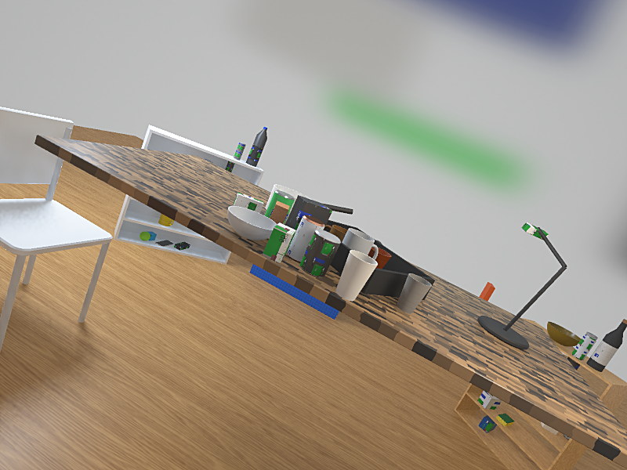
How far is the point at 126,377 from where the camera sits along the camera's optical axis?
5.418ft

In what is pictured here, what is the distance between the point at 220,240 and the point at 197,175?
2.056 ft

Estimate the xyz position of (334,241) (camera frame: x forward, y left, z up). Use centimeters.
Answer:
(99.0, -5.3, -1.7)

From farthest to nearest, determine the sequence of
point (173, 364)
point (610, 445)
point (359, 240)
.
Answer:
point (173, 364) > point (359, 240) > point (610, 445)

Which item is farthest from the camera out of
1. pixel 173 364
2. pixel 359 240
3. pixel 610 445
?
pixel 173 364

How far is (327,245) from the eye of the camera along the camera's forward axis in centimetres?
98.7

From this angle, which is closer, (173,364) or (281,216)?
(281,216)

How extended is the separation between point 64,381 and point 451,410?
7.320ft

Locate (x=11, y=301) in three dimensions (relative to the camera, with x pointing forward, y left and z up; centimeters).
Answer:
(143.6, 111.9, -24.5)

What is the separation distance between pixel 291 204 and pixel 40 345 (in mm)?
1241

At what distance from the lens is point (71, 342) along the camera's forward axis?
1704 millimetres

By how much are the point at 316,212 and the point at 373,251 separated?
0.26 meters

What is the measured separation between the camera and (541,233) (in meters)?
1.24

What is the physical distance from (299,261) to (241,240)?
0.16 metres

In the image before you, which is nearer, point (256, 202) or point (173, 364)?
point (256, 202)

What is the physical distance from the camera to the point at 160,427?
149.7cm

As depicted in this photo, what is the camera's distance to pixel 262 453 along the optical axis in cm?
159.0

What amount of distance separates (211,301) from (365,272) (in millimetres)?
1837

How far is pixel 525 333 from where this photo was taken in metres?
1.42

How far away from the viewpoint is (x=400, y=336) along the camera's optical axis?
35.98 inches

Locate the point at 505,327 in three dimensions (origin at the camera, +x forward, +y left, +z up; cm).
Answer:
(125.4, -62.0, -30.0)

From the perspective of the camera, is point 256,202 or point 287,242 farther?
point 256,202

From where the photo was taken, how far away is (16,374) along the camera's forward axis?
4.747 ft
